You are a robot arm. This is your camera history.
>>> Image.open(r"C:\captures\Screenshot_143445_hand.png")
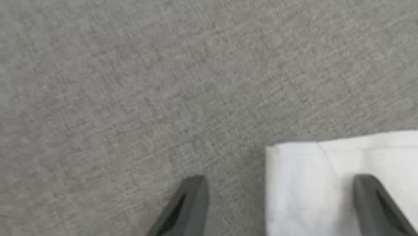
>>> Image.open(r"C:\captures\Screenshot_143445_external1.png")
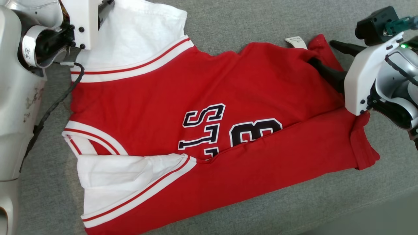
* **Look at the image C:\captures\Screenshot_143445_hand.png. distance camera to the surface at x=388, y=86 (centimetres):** 11
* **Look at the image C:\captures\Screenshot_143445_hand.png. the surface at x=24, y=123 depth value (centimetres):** 11
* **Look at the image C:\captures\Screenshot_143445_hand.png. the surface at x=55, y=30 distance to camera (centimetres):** 12
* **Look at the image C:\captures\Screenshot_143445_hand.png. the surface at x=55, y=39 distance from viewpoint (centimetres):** 12
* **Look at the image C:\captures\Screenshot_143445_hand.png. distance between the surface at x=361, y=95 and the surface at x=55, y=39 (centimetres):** 9
